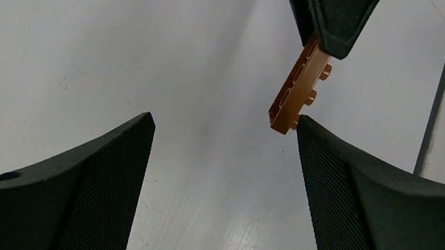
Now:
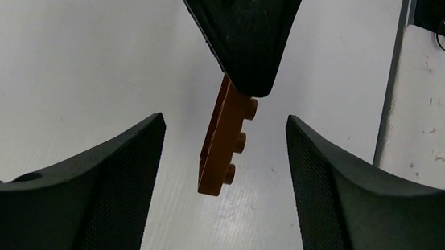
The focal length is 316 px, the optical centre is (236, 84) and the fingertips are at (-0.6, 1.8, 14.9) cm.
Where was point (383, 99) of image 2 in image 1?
[422, 136]
